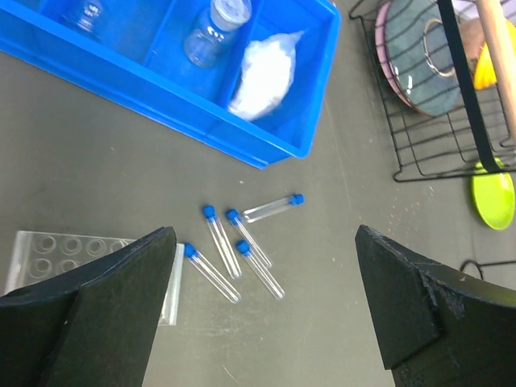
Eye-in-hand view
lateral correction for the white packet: 4 millimeters right.
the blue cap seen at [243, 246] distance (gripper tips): 215 millimeters.
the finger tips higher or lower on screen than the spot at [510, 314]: Higher.
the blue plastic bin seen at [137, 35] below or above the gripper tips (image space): Above.
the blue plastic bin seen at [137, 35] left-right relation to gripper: Left.
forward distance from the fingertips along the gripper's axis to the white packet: 231 millimeters.
